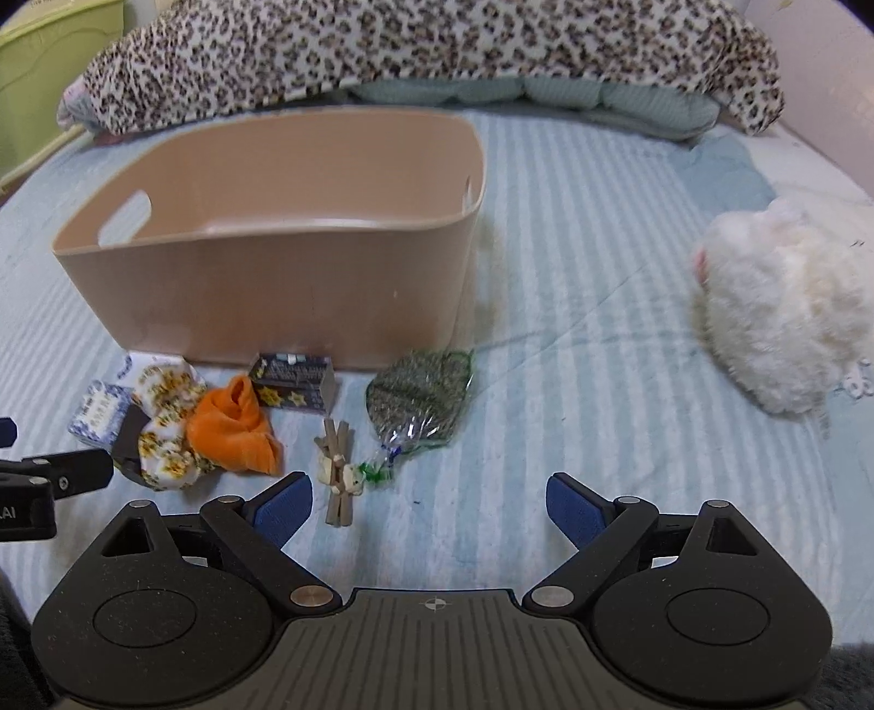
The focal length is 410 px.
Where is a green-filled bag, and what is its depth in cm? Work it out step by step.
Position in the image: (420, 404)
Endpoints: (367, 413), (458, 420)
Size in pixels = sqrt((458 - 367)**2 + (420 - 413)**2) = 91 px
Real size ~ 4.9 cm
Distance = focal length * real size / size in pixels = 410 * 4.9 / 91 = 22.1 cm
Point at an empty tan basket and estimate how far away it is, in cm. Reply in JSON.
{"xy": [262, 289], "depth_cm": 19.5}
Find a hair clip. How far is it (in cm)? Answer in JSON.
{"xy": [339, 469], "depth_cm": 20.6}
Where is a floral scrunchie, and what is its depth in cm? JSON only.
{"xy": [166, 420], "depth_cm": 18.4}
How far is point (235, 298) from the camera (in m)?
0.200
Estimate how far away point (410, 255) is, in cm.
18.1
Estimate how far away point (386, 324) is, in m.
0.219
